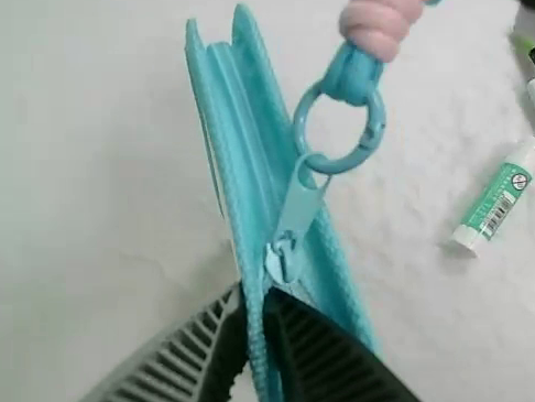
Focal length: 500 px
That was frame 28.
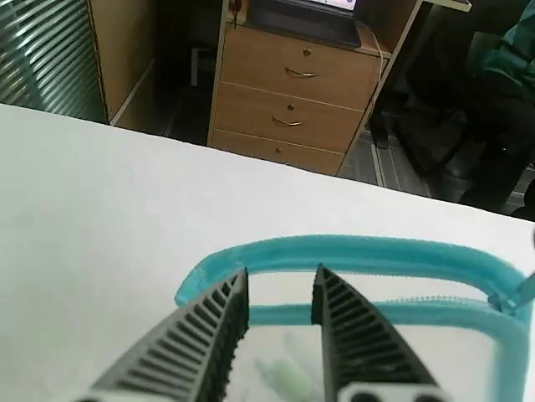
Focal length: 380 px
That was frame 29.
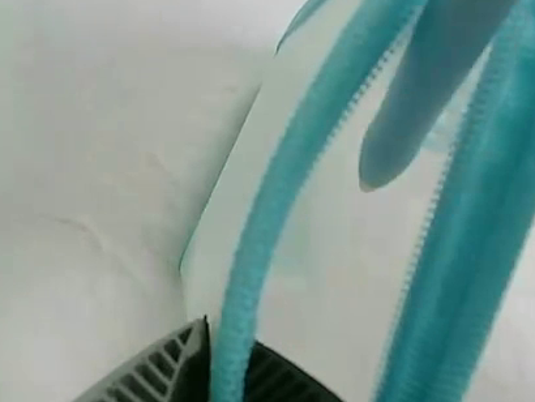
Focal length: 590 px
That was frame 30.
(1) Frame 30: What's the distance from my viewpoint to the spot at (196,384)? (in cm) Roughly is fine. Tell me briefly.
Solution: Its depth is about 12cm.
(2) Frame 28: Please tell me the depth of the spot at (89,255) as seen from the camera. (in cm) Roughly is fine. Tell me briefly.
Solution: Somewhere near 35cm.
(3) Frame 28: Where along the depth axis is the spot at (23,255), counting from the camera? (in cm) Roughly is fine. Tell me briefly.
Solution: I'd estimate 36cm.
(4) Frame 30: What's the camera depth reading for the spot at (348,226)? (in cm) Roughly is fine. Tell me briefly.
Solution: The spot at (348,226) sits about 30cm away.
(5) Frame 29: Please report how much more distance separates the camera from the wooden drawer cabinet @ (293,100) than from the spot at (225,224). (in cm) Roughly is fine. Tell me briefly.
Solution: By about 93cm.
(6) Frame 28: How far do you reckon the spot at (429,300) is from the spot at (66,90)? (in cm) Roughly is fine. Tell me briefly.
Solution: That's roughly 31cm.
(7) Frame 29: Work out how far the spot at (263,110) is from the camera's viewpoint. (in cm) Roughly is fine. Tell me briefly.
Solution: Maybe 140cm.
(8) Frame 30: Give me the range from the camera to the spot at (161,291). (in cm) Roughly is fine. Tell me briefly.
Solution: Approximately 30cm.
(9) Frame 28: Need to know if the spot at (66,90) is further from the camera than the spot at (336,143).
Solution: Yep
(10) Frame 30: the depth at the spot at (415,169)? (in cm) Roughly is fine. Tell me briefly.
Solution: 30cm.
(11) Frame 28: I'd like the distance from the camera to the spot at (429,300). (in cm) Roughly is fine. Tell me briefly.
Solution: The camera is 31cm from the spot at (429,300).
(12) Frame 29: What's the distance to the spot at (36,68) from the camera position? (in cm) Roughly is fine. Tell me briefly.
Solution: Close to 89cm.
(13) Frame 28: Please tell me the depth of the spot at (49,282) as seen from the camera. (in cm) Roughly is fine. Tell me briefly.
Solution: 35cm, roughly.
